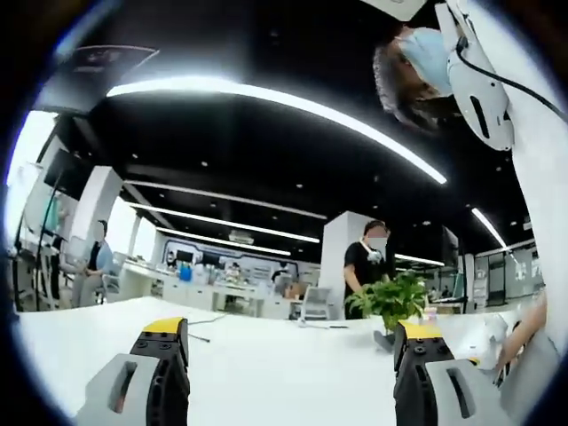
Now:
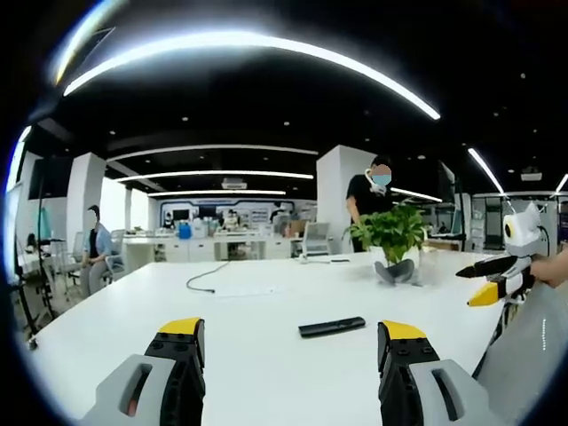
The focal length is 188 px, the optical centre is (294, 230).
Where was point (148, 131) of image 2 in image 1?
[167, 166]
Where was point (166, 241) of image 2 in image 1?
[165, 278]
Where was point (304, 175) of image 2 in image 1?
[311, 238]
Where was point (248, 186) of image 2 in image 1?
[254, 242]
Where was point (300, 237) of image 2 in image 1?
[300, 299]
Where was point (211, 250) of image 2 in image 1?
[209, 299]
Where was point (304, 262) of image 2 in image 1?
[302, 325]
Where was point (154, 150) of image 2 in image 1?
[170, 186]
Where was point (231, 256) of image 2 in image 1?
[228, 308]
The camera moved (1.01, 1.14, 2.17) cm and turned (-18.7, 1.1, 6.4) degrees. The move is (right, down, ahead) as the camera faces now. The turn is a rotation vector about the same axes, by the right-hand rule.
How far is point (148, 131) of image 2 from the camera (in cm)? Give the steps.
Same point in image 1: (167, 166)
Lens distortion: too large to triangulate
Depth by eye ≈ 207.7 cm
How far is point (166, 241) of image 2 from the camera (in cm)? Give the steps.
Same point in image 1: (165, 278)
Lens distortion: too large to triangulate
Depth by eye ≈ 223.8 cm
